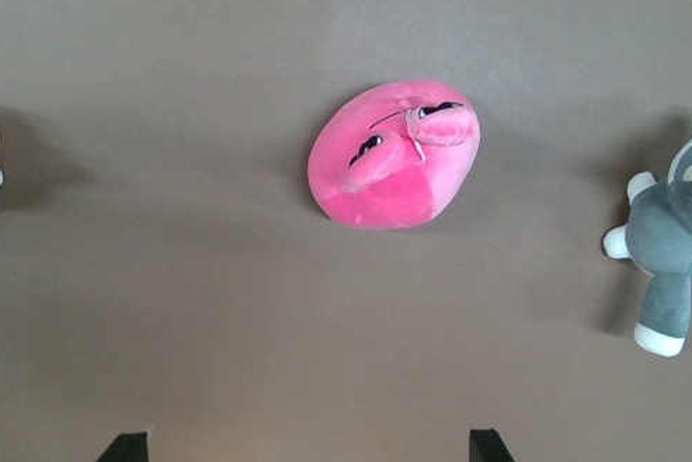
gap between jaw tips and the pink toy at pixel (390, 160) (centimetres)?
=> 33.1 cm
